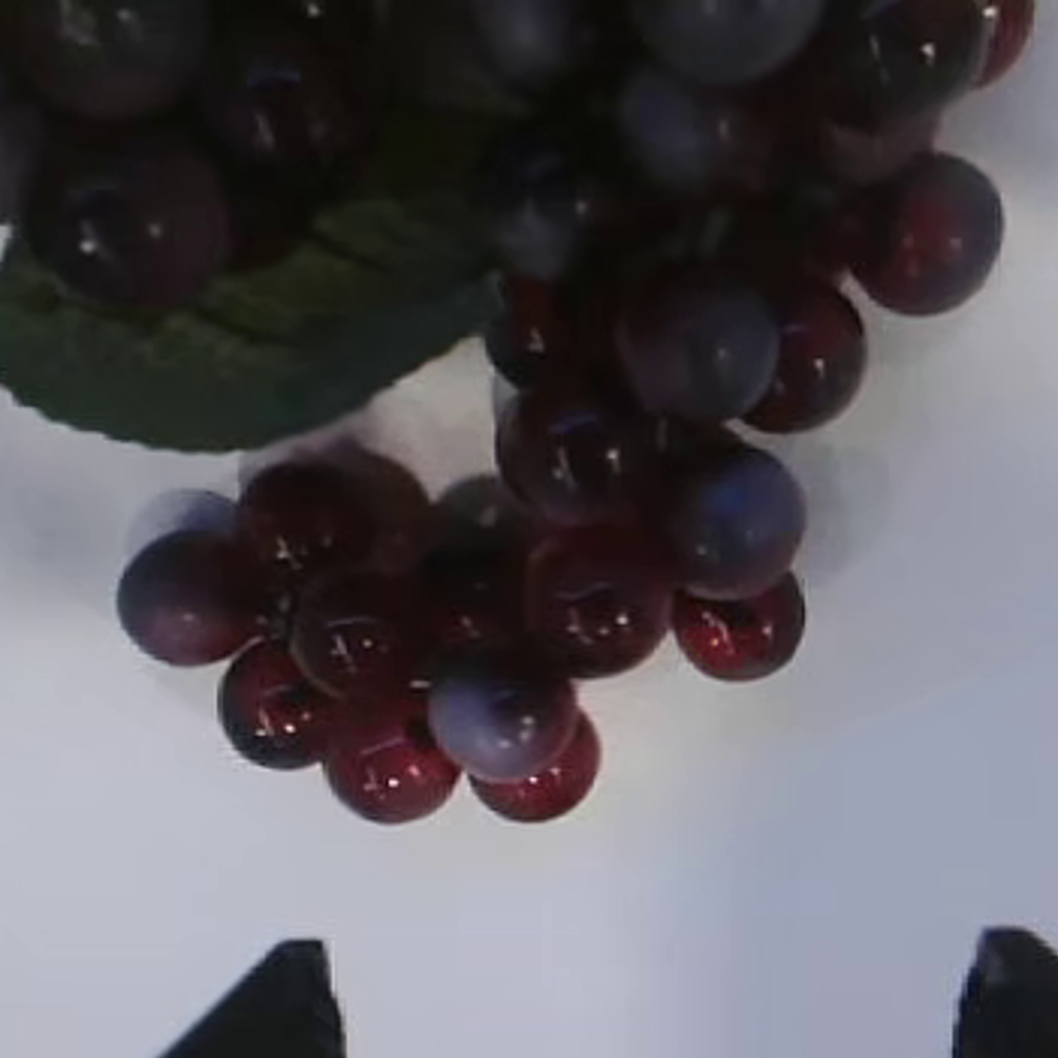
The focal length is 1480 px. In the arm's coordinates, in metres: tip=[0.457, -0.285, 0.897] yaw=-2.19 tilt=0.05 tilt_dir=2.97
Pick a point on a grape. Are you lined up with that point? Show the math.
Grape: pixel (103, 58)
Spot straight below the gripper: (620, 633)
Offset right in the image ~ -0.046 m
Offset up in the image ~ 0.065 m
Image right, in the arm's axes = (cos(yaw), sin(yaw)) = (cos(-2.19), sin(-2.19)) = (-0.580, -0.814)
Image up, in the arm's axes = (-sin(yaw), cos(yaw)) = (0.814, -0.580)
Move = offset right * image right + offset up * image up = -0.046 * (-0.580, -0.814) + 0.065 * (0.814, -0.580) = (0.080, 0.000) m
Target = tip + move = (0.457, -0.285) + (0.080, 0.000) = (0.537, -0.285) m
Distance to move = sqrt(0.080**2 + 0.000**2) = 0.080 m
Lined up (within 0.02 m)? 0.080 >= 0.02, so no
